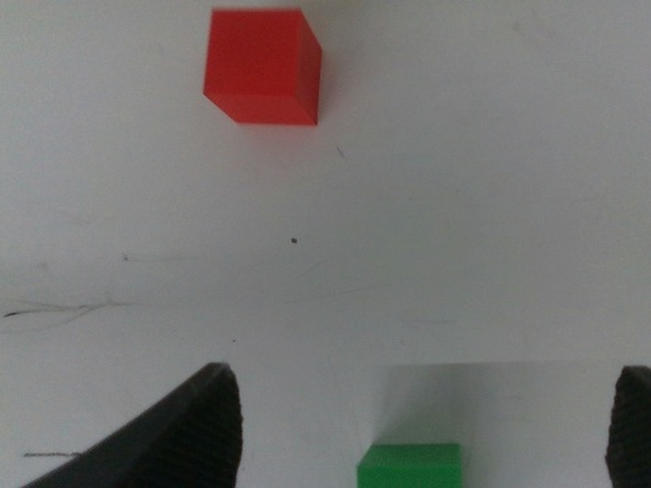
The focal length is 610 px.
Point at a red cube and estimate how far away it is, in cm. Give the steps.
Location: (263, 46)
Endpoints: (206, 64), (320, 67)
Size in pixels = √((320 - 206)² + (67 - 64)²) = 114 px
True size ≈ 6.5 cm
Depth = focal length · true size / size in pixels = 610 · 6.5 / 114 = 34.8 cm
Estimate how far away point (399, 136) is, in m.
0.36
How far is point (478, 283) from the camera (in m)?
0.34
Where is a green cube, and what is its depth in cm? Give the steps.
Location: (406, 465)
Endpoints: (358, 465), (460, 465)
Size in pixels = 460 - 358 = 102 px
True size ≈ 5.0 cm
Depth = focal length · true size / size in pixels = 610 · 5.0 / 102 = 29.9 cm
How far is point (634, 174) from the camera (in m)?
0.34
